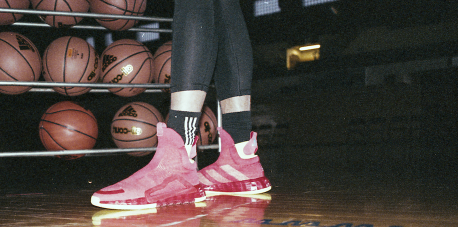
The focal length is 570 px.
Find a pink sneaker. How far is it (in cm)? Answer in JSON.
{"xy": [156, 178], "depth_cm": 142.4}
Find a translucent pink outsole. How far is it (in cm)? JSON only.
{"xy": [241, 187], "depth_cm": 161.3}
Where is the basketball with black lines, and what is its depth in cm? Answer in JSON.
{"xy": [68, 128], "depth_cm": 233.1}
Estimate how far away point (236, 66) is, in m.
1.635
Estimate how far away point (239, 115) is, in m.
1.642
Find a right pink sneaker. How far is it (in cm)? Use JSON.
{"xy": [235, 169], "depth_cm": 161.4}
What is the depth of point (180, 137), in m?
1.450
